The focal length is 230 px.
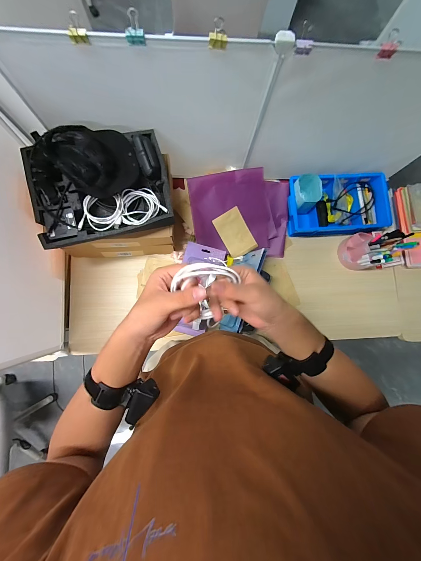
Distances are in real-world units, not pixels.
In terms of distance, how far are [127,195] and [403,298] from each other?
143.0cm

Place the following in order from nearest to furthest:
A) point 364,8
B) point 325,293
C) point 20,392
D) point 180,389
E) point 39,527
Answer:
point 39,527
point 180,389
point 325,293
point 20,392
point 364,8

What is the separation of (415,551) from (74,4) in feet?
4.37

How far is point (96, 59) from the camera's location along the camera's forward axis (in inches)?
21.47

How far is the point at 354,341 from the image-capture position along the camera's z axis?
1464 millimetres

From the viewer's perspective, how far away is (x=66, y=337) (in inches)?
30.11

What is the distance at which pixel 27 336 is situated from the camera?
23.31 inches

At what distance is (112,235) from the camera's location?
601 millimetres

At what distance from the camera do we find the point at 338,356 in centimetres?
36.3

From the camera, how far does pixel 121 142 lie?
58.5 cm

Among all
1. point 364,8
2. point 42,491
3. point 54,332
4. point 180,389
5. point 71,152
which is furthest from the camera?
point 364,8

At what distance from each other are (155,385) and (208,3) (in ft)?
4.65

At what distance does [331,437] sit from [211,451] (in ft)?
0.42

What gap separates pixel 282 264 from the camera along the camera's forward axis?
84.4 cm

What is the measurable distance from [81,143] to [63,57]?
169mm

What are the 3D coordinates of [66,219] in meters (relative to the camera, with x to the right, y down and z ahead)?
(-0.366, -0.156, 0.583)

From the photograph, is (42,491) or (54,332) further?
(54,332)

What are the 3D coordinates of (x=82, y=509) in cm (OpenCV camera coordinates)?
(-12.3, 22.1, 22.2)

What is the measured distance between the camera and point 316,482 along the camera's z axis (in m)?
0.20

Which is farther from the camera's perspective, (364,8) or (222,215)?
(364,8)

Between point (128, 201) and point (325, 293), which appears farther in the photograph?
point (325, 293)

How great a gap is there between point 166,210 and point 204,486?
0.56 m

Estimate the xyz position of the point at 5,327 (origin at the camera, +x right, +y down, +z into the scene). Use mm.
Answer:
(-465, 106, 519)
